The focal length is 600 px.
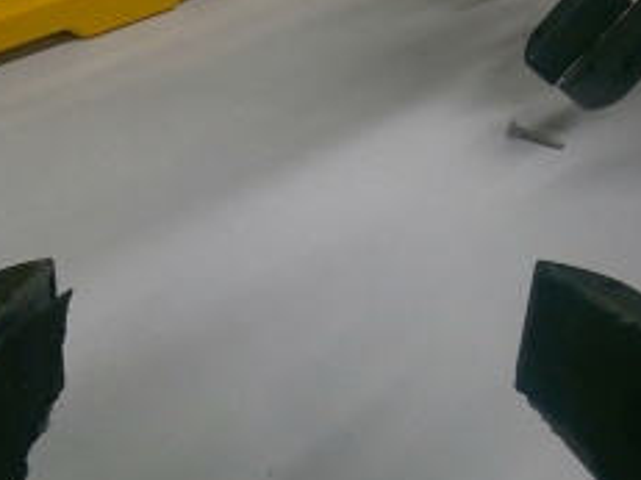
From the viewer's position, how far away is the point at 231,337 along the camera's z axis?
0.633 ft

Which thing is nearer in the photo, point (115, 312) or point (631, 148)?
point (115, 312)

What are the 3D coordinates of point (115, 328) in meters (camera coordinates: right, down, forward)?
(-0.066, 0.029, 0.187)

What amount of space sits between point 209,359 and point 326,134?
0.114 m

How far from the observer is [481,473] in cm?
18.1

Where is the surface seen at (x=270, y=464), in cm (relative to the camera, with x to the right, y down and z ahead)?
(-1.5, 6.5, 17.1)

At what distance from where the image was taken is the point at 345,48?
0.296 m

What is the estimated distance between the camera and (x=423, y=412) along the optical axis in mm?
190

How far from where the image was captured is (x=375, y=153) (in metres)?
0.255

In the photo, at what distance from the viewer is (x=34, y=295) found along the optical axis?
0.085m

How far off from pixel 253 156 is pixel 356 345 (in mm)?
89

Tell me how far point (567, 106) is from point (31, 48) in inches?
9.71

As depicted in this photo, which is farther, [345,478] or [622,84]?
[622,84]

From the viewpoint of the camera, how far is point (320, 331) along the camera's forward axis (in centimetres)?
20.0

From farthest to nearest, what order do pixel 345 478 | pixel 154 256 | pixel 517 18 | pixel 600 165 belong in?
pixel 517 18 → pixel 600 165 → pixel 154 256 → pixel 345 478

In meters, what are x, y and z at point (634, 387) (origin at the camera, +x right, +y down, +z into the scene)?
(0.039, 0.019, 0.082)

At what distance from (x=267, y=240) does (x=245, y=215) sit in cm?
1.4

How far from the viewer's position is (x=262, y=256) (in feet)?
0.703

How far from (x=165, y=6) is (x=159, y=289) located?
0.157 m

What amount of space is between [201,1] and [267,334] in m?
0.189

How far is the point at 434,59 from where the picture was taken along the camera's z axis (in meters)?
0.301

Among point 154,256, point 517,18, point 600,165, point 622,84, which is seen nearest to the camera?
point 154,256

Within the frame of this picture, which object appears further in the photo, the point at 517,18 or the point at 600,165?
the point at 517,18
